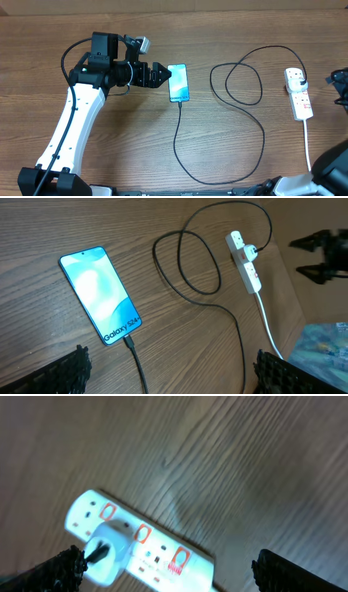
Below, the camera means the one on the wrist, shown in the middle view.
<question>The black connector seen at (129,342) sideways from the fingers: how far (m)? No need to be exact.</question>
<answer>Should be 0.08 metres to the left.</answer>
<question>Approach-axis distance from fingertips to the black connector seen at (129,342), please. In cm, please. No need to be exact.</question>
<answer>About 17 centimetres.</answer>
